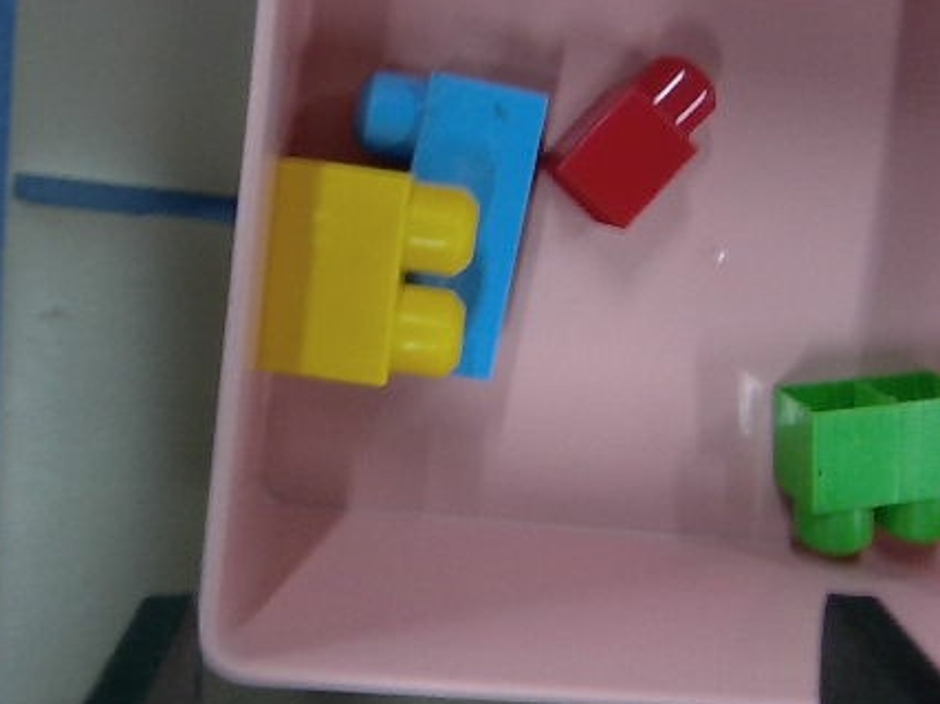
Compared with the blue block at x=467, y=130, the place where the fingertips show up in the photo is lower.
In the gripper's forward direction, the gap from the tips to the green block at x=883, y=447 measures 19.6 cm.
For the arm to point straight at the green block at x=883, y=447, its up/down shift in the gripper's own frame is 3.6 cm down.
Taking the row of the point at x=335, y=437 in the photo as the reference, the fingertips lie below it.
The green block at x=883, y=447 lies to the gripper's right.
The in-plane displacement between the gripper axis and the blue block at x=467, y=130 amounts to 0.4 cm to the left and 7.4 cm up.
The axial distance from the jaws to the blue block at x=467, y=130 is 17.8 cm.
